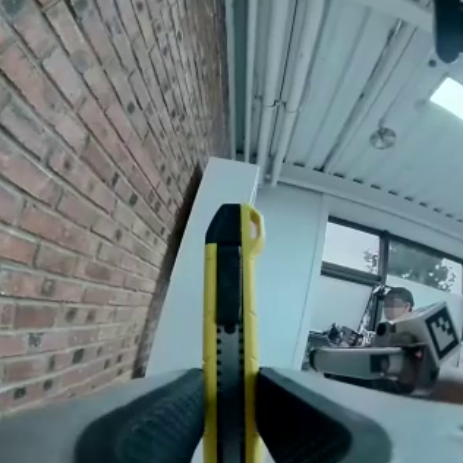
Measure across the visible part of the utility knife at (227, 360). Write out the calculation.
True size ≈ 2.7 cm
Opposite edges: (202, 360), (257, 360)
Apparent size = 257 - 202 = 55 px
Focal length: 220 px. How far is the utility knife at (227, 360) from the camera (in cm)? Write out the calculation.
Depth = focal length · true size / apparent size = 220 · 2.7 / 55 = 10.8 cm
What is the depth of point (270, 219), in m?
2.311
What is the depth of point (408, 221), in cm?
235.8
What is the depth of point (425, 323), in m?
0.208
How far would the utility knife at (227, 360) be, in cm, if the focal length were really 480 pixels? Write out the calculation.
Depth = focal length · true size / apparent size = 480 · 2.7 / 55 = 23.6 cm
